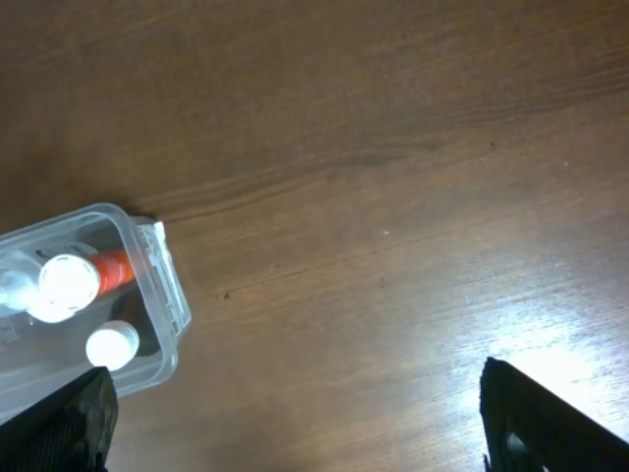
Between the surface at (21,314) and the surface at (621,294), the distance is 550 millimetres.
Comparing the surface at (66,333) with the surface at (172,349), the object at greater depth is the surface at (66,333).
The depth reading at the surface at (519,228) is 391 millimetres.
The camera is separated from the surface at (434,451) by 404 millimetres.
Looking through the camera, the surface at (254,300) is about 387 millimetres away.
